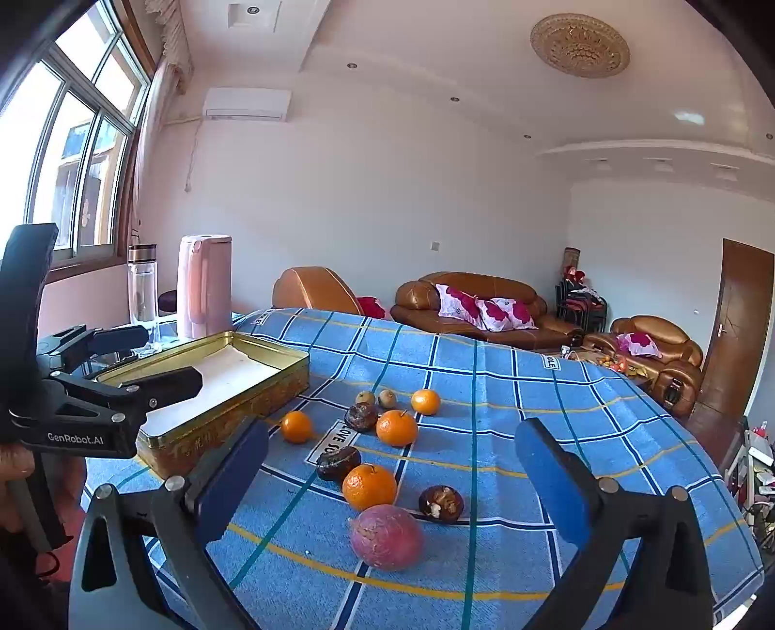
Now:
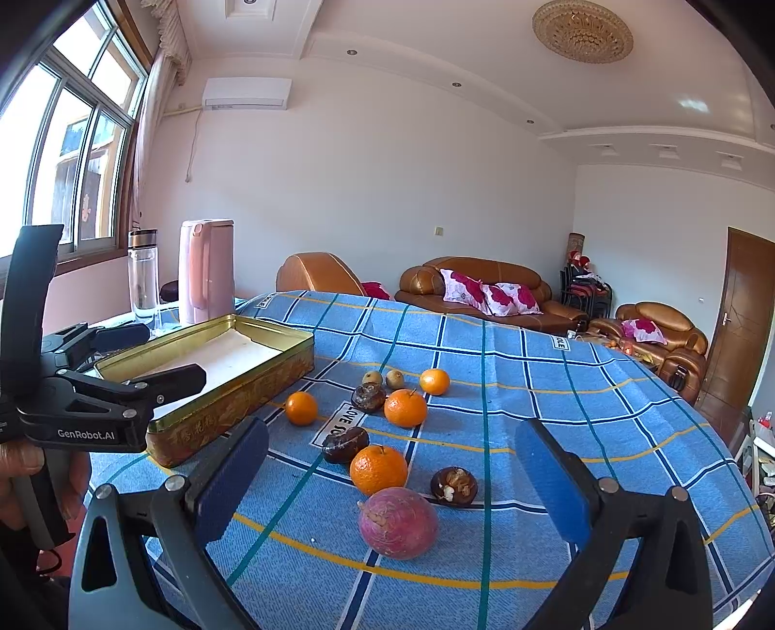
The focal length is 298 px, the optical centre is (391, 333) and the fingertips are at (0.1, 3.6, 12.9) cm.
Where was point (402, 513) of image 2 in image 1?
[390, 529]
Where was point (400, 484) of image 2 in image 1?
[389, 502]
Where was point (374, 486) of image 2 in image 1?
[365, 503]
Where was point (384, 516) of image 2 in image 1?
[374, 531]
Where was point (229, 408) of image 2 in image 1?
[227, 425]
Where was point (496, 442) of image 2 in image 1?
[484, 461]
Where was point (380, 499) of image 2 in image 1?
[370, 515]
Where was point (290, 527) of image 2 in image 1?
[286, 539]
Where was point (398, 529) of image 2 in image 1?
[387, 544]
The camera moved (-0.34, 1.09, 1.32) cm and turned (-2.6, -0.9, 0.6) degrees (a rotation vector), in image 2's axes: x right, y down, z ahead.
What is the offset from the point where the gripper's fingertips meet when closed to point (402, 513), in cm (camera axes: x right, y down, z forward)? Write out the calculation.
Match in image 1: (390, 529)
Lens distortion: too large to triangulate
Depth by eye: about 15.5 cm
Right of the camera: about 0.7 cm
Down from the camera: about 10.8 cm
From the fingertips = (right, down, depth) - fingertips = (0.7, 10.8, 15.5) - (0.1, 3.6, 12.9) = (0.6, 7.2, 2.6) cm
Is that point where the fingertips would close? no
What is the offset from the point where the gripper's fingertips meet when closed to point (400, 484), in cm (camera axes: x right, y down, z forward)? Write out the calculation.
Match in image 1: (389, 502)
Lens distortion: too large to triangulate
Depth by eye: about 21.3 cm
Right of the camera: about 0.7 cm
Down from the camera: about 11.9 cm
From the fingertips = (right, down, depth) - fingertips = (0.7, 11.9, 21.3) - (0.1, 3.6, 12.9) = (0.6, 8.3, 8.4) cm
Is that point where the fingertips would close? no
